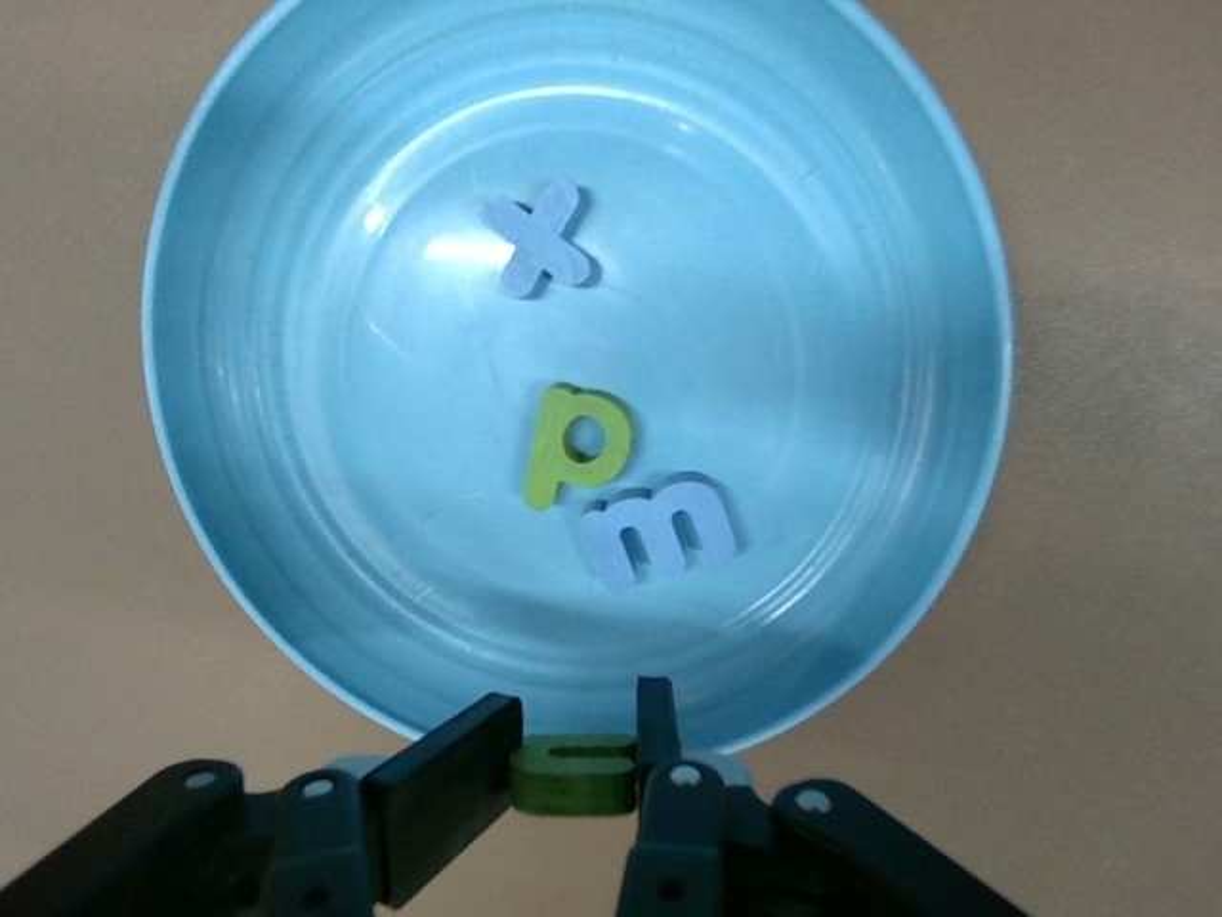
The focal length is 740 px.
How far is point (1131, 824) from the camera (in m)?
0.205
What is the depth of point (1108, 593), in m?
0.190
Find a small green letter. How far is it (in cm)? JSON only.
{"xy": [558, 463], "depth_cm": 18.4}
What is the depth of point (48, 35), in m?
0.185
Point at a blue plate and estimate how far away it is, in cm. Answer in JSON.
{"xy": [778, 291], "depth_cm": 17.4}
